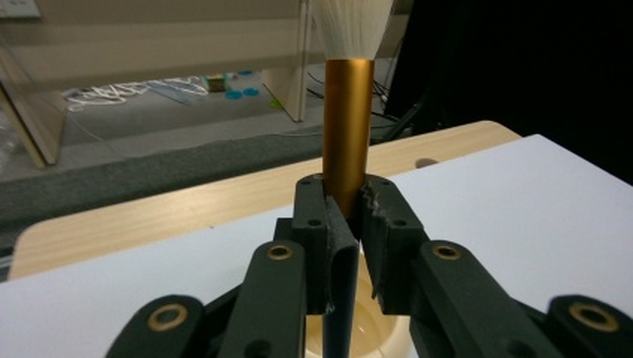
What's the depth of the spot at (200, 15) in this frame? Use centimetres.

128.2

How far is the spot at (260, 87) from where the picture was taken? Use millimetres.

2119

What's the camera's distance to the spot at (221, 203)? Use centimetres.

42.6

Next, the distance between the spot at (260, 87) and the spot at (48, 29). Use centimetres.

116.8

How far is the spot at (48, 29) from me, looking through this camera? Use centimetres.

108.8

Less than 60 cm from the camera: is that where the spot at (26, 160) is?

Nope

